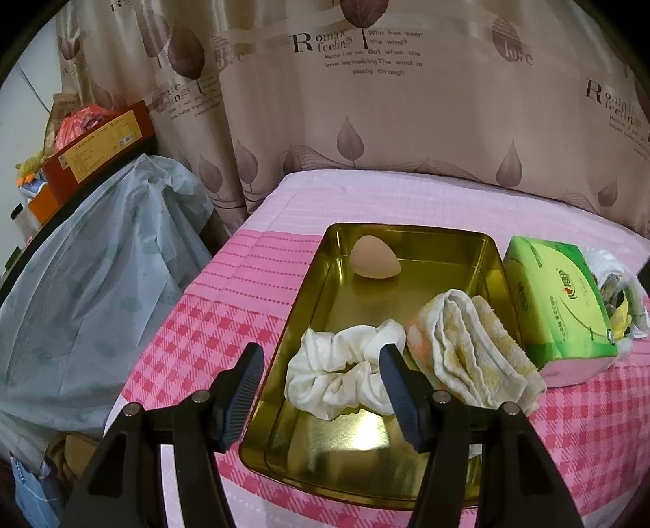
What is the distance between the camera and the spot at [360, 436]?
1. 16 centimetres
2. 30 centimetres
1. 16 centimetres
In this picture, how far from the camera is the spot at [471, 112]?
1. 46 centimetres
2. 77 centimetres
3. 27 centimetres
3. 27 centimetres
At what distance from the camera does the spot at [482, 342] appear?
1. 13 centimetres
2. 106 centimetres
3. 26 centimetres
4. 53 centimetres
1. 13 centimetres
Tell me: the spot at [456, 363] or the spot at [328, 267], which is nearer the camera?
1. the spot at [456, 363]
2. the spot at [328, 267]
1. the spot at [456, 363]
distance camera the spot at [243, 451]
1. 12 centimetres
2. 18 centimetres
1. 12 centimetres
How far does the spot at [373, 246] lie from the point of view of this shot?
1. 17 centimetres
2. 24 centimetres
2. 24 centimetres
